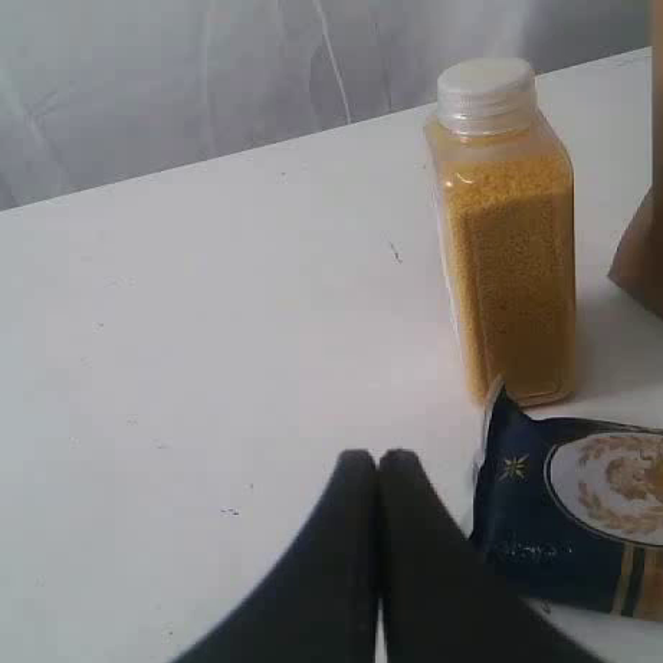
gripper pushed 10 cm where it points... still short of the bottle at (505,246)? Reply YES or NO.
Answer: YES.
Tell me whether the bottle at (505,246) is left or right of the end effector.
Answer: right
